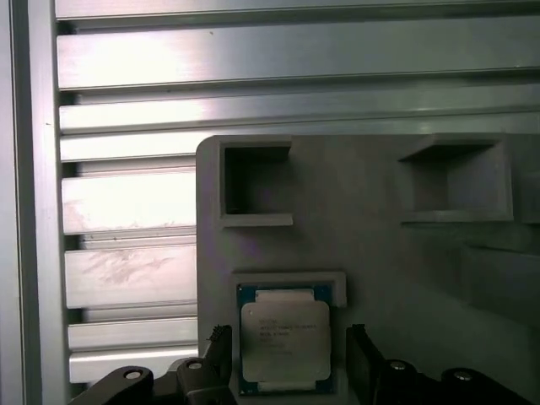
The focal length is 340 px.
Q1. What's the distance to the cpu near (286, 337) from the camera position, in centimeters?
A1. About 16.0 centimeters.

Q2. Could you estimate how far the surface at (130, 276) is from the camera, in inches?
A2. The surface at (130, 276) sits about 7.1 inches away.

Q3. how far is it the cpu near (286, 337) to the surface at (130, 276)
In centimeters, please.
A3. The distance is about 8.9 centimeters.

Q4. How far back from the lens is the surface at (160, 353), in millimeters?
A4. 179 millimeters.

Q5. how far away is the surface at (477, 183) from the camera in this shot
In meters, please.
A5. The camera is 0.154 meters from the surface at (477, 183).

